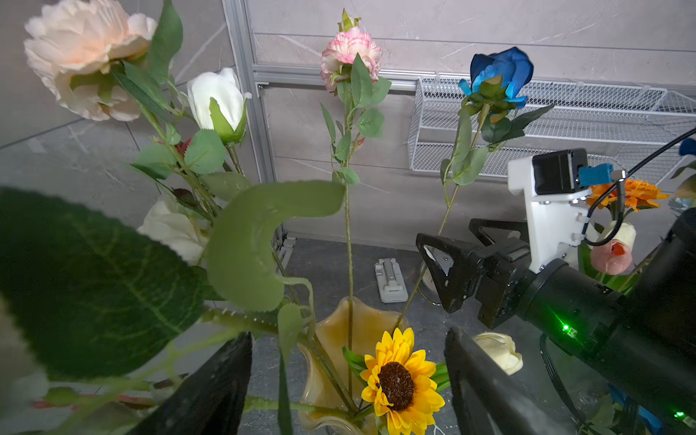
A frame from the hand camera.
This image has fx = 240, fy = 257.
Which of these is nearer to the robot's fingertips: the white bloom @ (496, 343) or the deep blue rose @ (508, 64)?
white bloom

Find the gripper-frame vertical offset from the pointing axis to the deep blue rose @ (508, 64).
up: 98 mm

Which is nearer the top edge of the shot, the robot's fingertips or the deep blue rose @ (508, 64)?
the deep blue rose @ (508, 64)

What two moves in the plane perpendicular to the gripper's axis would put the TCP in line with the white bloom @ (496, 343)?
right: 116 mm / down: 86 mm

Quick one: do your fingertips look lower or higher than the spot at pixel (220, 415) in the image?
higher

